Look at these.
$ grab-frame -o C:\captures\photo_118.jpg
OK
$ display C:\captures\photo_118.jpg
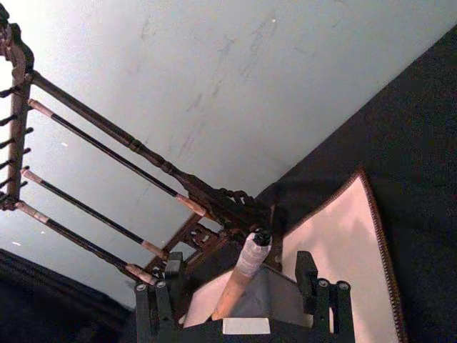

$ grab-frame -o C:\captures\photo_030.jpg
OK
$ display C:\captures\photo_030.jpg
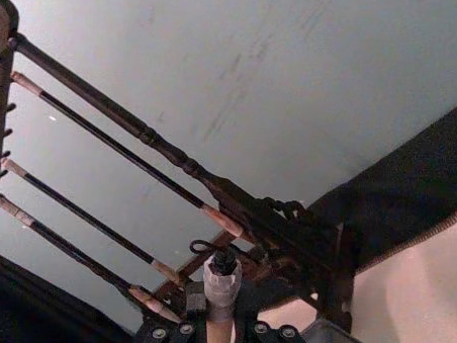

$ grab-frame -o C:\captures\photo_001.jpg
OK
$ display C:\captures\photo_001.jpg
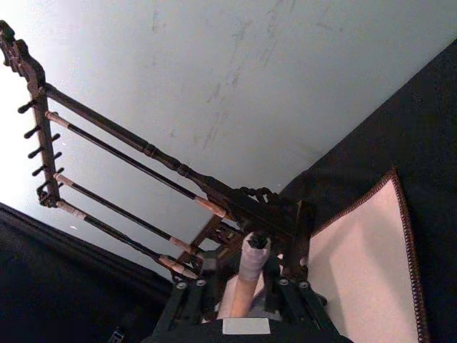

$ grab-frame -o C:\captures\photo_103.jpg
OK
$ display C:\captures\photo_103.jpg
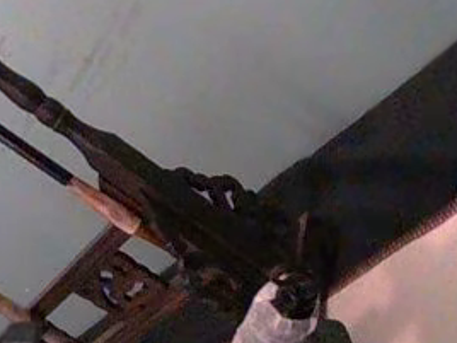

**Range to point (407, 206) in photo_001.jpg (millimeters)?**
Somewhere near 195 mm.

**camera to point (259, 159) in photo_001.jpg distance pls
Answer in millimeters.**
470 mm.

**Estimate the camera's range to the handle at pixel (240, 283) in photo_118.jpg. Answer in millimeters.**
About 187 mm.

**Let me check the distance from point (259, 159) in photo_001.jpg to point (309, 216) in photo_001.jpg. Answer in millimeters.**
They're about 161 mm apart.

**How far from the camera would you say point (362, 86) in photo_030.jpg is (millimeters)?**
382 mm or so.

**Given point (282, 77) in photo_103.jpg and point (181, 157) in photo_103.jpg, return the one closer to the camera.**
I'd say point (282, 77) in photo_103.jpg.

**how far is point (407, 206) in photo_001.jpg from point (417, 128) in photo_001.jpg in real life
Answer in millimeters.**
roughly 85 mm

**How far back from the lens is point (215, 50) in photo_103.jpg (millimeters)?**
About 437 mm.

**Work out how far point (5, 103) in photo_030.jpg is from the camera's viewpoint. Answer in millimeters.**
I'd say 342 mm.

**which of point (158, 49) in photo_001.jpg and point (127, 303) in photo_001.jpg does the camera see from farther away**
The farther one is point (127, 303) in photo_001.jpg.

